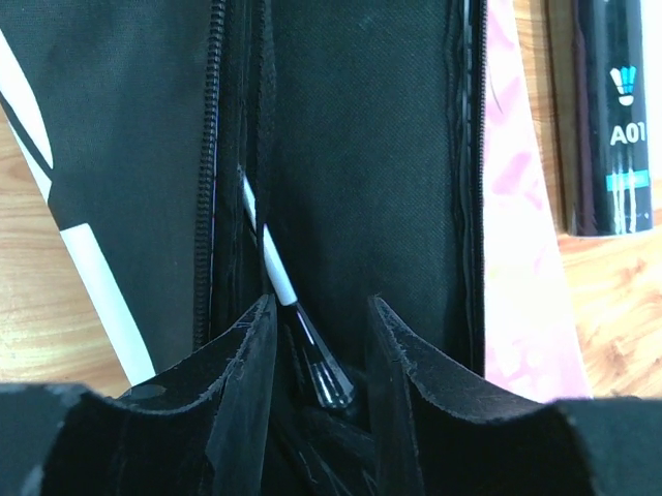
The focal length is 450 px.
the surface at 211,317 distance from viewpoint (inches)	6.8
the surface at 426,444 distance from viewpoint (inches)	2.5
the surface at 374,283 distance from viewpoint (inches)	8.9
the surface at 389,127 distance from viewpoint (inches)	8.3
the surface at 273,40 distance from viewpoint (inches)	8.2
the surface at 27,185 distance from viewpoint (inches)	8.6
